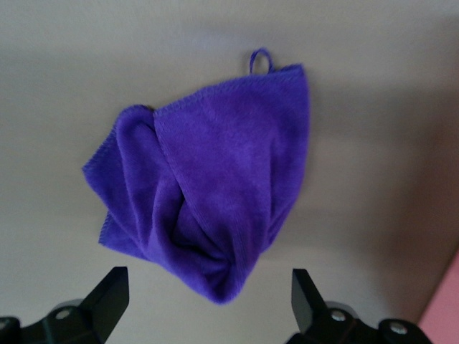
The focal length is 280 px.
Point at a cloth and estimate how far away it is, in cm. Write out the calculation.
Location: (196, 177)
Endpoints: (150, 261), (257, 50)
Apparent size = √((257 - 150)² + (261 - 50)²) = 237 px
True size ≈ 16.1 cm
Distance from the camera = focal length × true size / apparent size = 280 × 16.1 / 237 = 19.0 cm
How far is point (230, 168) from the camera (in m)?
0.182
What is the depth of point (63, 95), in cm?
19.5
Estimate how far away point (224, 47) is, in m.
0.173
